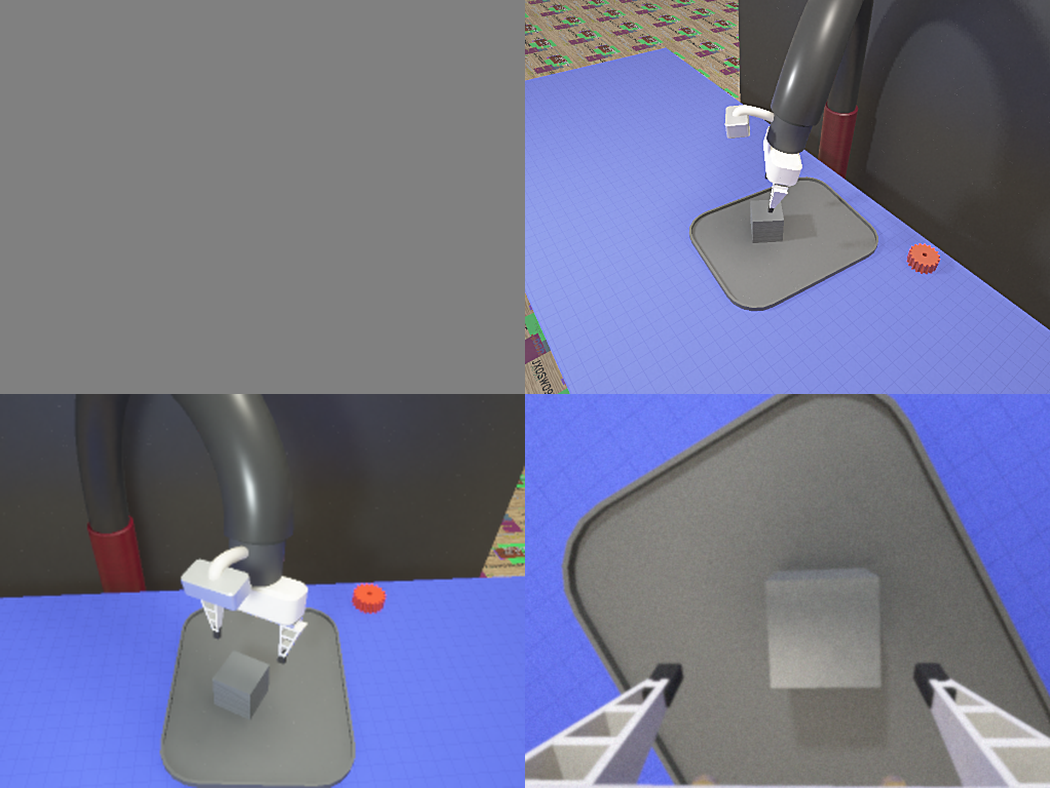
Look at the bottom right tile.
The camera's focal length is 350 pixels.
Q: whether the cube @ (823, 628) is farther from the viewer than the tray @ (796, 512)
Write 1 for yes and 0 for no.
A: 0
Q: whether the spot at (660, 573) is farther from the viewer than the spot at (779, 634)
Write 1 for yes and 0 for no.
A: 1
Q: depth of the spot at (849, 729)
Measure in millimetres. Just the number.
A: 242
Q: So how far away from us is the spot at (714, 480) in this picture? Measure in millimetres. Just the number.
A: 226
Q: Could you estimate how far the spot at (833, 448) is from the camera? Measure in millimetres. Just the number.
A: 217
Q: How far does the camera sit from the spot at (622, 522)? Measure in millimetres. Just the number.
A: 235
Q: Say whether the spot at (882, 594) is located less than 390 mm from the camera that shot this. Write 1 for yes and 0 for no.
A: 1
